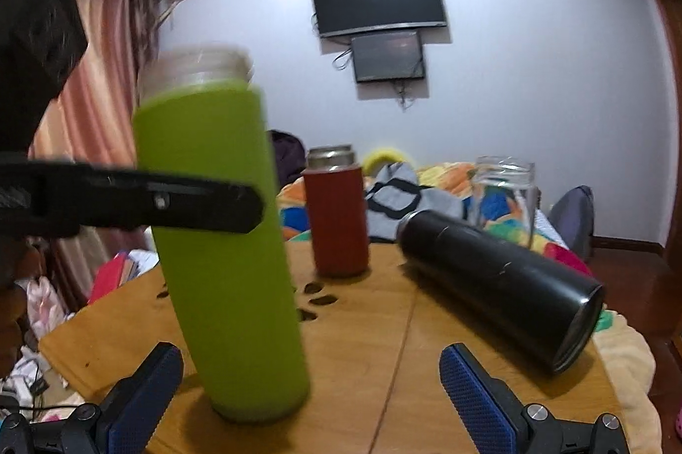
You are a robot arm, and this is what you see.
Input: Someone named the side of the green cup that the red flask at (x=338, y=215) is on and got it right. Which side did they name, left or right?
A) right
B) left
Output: A)
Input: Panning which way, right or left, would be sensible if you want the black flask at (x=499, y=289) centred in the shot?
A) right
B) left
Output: A)
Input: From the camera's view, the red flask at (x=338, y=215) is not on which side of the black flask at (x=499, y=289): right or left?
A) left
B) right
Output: B)
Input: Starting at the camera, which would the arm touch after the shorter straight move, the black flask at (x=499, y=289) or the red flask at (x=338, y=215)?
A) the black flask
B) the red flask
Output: A)
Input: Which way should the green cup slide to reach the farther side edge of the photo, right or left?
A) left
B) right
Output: B)
